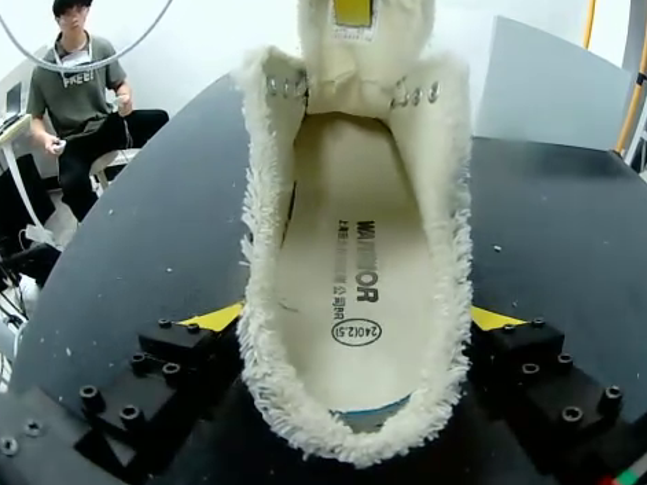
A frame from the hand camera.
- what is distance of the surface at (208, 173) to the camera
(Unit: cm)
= 22.1
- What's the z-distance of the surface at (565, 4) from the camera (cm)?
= 68.4
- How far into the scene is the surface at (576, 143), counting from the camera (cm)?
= 27.0
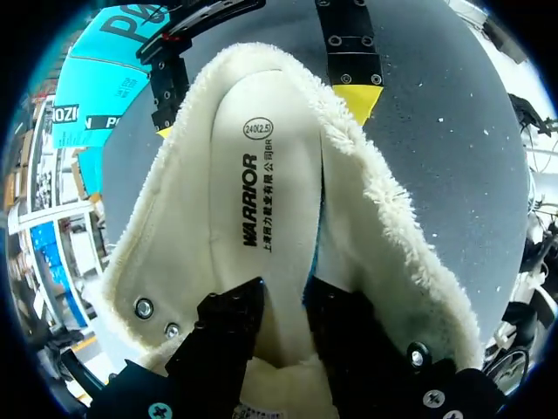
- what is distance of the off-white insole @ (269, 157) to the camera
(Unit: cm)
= 8.8
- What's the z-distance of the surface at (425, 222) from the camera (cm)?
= 8.4
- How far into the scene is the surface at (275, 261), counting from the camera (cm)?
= 9.4
